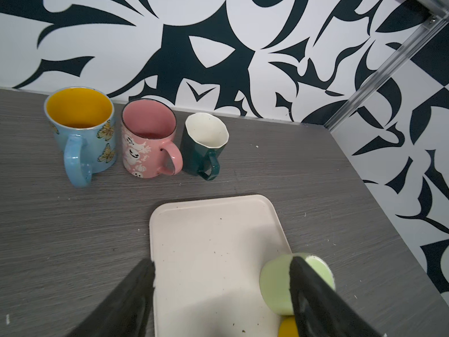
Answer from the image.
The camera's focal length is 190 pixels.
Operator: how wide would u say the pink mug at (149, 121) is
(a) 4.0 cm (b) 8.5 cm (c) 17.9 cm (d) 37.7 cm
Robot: b
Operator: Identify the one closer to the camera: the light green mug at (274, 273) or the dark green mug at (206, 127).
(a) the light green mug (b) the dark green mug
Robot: a
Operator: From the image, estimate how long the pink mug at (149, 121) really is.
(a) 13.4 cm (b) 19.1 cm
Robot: a
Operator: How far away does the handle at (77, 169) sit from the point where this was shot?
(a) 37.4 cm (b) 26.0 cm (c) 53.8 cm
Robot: b
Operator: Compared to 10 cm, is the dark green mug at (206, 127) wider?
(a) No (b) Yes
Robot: a
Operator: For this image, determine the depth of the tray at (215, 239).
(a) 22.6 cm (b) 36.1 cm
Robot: b
